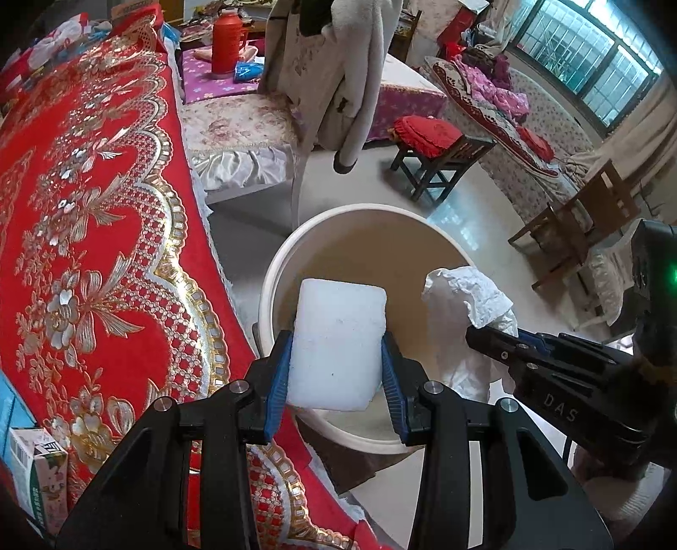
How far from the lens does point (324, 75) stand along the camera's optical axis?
0.475 meters

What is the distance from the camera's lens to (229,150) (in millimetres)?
590

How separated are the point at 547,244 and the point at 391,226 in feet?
6.319

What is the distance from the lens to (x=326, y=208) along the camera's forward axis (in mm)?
1177

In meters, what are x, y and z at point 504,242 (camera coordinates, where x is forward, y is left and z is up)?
(1.433, -1.100, 0.225)

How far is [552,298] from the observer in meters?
1.363

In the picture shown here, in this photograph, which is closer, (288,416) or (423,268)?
(288,416)

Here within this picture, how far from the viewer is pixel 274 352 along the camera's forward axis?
9.8 centimetres

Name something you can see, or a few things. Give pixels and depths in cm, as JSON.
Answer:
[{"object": "round beige trash bin", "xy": [368, 212], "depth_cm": 29.1}, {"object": "draped grey coat", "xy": [339, 76], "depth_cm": 44.2}, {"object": "white foam block", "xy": [339, 343], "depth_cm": 11.1}]

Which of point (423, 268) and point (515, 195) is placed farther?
point (515, 195)

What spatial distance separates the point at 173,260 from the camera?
16.6 centimetres

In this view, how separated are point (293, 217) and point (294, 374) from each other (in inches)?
35.35

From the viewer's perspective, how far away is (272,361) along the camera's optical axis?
91 mm

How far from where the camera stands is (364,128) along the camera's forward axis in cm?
57.8

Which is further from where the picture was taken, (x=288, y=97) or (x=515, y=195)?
(x=515, y=195)

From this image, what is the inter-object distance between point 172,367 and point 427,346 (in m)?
0.354

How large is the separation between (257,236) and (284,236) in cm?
11.5

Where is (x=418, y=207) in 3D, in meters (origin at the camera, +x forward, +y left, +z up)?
(1.340, -0.453, 0.381)
